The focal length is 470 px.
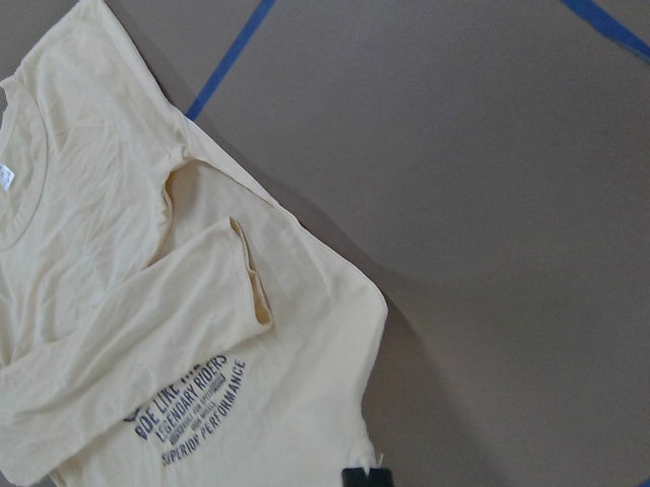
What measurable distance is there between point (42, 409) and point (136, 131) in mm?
307

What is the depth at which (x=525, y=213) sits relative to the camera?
287mm

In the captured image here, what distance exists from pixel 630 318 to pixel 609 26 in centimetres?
16.6

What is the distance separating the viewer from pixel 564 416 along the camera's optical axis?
0.945 feet

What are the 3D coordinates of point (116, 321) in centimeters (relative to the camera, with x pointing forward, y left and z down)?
(42.0, 18.8, 7.1)

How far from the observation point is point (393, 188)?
1.044 ft

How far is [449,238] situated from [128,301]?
0.280 meters

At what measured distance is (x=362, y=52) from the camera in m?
0.319

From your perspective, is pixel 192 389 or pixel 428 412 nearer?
pixel 428 412

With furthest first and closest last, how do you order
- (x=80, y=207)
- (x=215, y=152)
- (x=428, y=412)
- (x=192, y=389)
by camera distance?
(x=80, y=207) > (x=192, y=389) > (x=215, y=152) > (x=428, y=412)

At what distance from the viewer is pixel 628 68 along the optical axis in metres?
0.260

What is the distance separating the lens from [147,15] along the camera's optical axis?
0.387 m

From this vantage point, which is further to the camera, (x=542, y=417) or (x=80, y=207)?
(x=80, y=207)

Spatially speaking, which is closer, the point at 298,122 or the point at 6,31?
the point at 298,122

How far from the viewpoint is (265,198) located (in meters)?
0.356

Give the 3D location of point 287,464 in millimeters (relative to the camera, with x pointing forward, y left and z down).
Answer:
(363, 30, 172)

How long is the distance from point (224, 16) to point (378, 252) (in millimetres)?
214

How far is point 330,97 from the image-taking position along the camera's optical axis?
330mm

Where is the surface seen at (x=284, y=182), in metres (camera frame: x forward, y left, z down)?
(0.350, 0.031, -0.045)

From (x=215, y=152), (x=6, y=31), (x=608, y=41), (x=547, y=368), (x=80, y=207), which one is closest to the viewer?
(x=608, y=41)

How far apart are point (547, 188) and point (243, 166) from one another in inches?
8.47

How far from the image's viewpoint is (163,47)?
38.3 cm

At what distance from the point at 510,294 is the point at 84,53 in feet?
1.328
